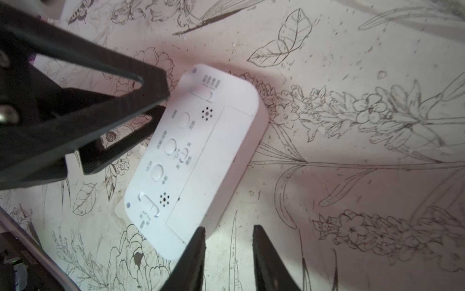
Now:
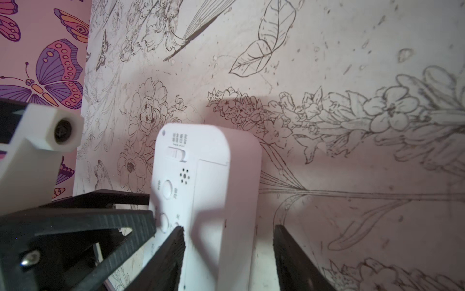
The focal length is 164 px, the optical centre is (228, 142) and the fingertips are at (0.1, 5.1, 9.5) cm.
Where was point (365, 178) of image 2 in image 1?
[349, 154]
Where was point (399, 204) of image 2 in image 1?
[369, 172]
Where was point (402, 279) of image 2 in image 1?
[367, 222]
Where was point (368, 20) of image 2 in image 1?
[362, 46]
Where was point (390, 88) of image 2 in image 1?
[371, 95]
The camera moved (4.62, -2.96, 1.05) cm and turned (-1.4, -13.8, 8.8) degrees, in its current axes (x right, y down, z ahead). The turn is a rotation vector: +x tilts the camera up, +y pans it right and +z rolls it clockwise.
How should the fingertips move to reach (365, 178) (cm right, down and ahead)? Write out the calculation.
Match in image 1: (349, 154)
Lens distortion: small
Corrected for the turn = (349, 154) rotated by (1.4, 13.8, -8.8) degrees = (425, 126)
Parallax in x = 425 − 365 = 60 px
Pixels from centre = 425 − 228 = 197 px
Depth = (focal length × move right − pixels from centre × move ahead) / parallax = (164 × 4.62 − 197 × 1.05) / 60 = (757.68 − 206.85) / 60 = 550.83 / 60 = 9.2 cm
Right of the camera = (x − centre x) × depth / focal length = (365 − 228) × 9.2 / 164 = 7.7 cm
Down from the camera = (y − centre y) × depth / focal length = (178 − 142) × 9.2 / 164 = 2.0 cm
From the fingertips = (right, down, depth) − fingertips = (7.7, 2.0, 9.2) − (0.1, 5.1, 9.5) = (7.6, -3.1, -0.3) cm
Between the fingers? no
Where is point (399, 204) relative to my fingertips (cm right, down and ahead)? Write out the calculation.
Match in image 1: (369, 172)
Lens distortion: small
Corrected for the turn = (369, 172) rotated by (1.4, 13.8, -8.8) degrees = (461, 144)
Parallax in x = 461 − 399 = 62 px
Pixels from centre = 461 − 228 = 233 px
Depth = (focal length × move right − pixels from centre × move ahead) / parallax = (164 × 4.62 − 233 × 1.05) / 62 = (757.68 − 244.65) / 62 = 513.03 / 62 = 8.3 cm
Right of the camera ≈ 8.7 cm
Down from the camera ≈ 2.9 cm
From the fingertips = (right, down, depth) − fingertips = (8.7, 2.9, 8.3) − (0.1, 5.1, 9.5) = (8.6, -2.2, -1.2) cm
Between the fingers? no
